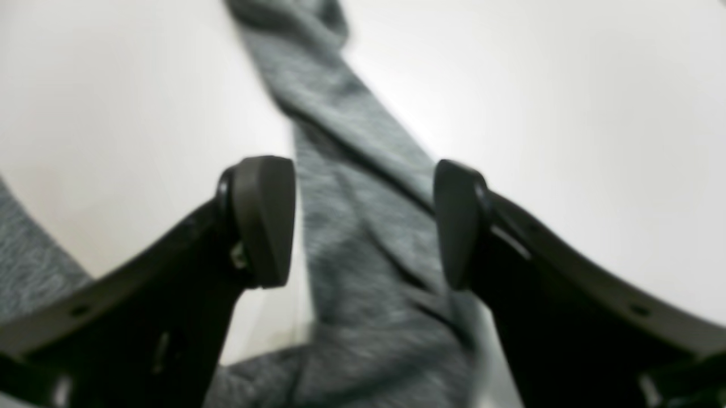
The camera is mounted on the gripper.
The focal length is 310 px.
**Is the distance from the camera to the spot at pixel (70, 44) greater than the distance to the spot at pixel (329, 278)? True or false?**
True

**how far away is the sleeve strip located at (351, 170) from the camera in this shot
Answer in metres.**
0.147 m

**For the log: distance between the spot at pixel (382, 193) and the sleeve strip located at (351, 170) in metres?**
0.018 m

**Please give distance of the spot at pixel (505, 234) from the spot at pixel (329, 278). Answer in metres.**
0.086 m

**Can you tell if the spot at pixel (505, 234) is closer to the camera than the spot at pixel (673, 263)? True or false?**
True

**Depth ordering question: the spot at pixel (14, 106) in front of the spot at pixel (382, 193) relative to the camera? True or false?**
False

